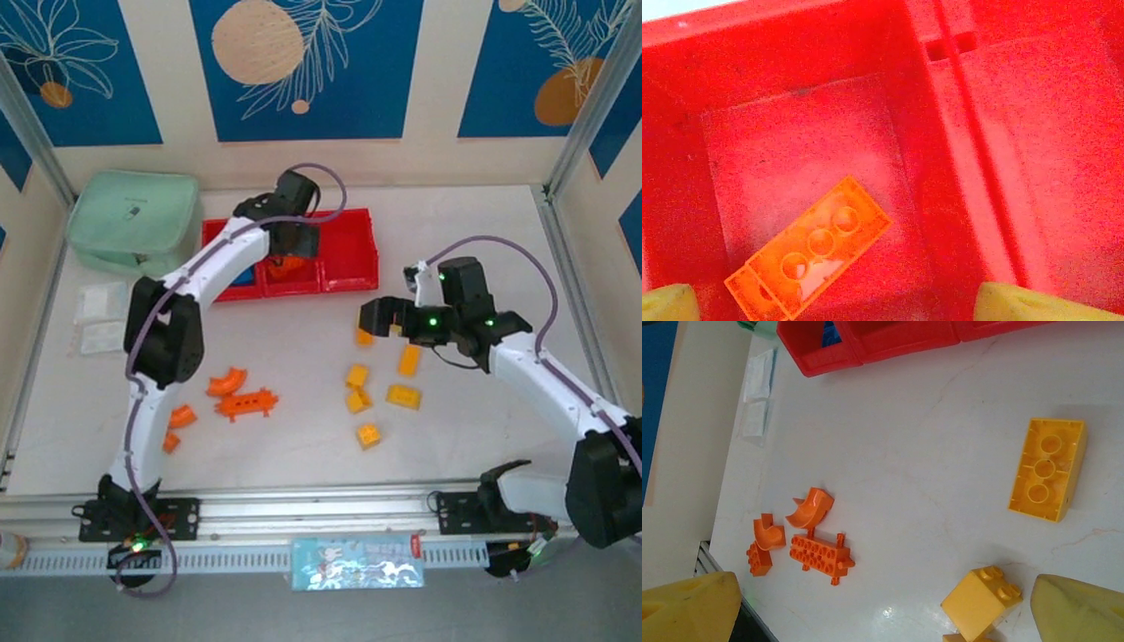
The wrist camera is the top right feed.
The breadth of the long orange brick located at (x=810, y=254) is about 3.2 centimeters.
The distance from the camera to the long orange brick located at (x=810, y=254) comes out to 17.3 centimeters.
